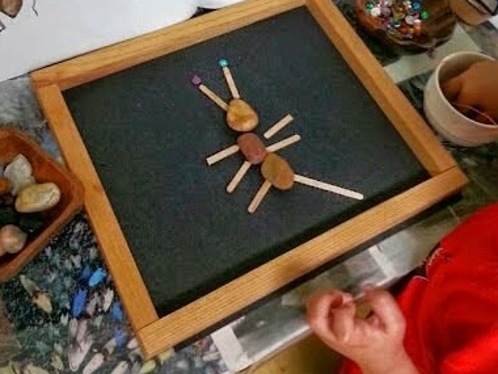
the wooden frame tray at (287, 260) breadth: 38.3cm
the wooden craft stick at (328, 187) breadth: 0.6cm
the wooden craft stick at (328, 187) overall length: 7.9cm
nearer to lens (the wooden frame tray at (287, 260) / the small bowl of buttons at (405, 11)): The wooden frame tray
